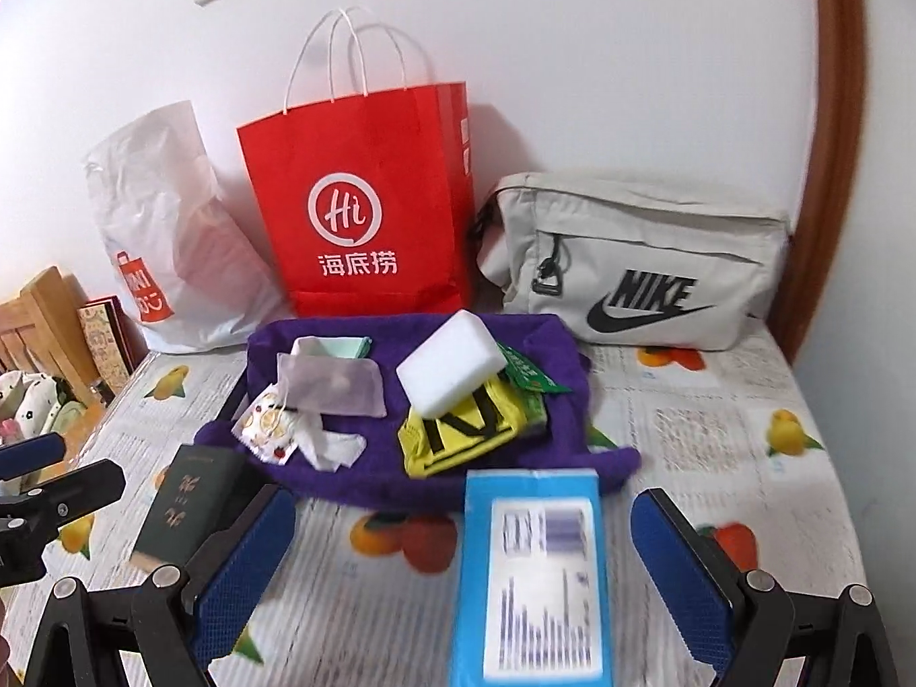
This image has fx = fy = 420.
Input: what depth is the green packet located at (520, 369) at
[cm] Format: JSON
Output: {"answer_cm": 35.5}
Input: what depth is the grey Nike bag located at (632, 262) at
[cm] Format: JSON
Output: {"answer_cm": 38.0}
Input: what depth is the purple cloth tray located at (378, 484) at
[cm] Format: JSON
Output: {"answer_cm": 29.9}
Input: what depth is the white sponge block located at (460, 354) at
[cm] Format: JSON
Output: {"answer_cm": 31.5}
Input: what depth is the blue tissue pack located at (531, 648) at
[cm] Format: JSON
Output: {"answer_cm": 18.5}
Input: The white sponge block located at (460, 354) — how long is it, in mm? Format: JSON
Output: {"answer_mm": 85}
